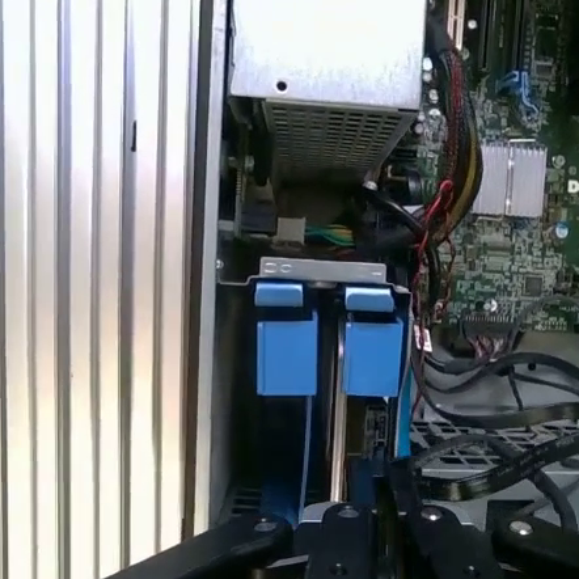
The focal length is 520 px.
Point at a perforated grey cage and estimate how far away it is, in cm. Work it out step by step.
Location: (330, 68)
Opposite edges: (231, 89), (421, 89)
Size in the image = 421 − 231 = 190 px
Real size ≈ 6.1 cm
Distance = focal length × real size / size in the image = 520 × 6.1 / 190 = 16.7 cm
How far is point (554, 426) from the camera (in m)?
0.338
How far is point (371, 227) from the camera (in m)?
0.276
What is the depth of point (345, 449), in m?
0.191
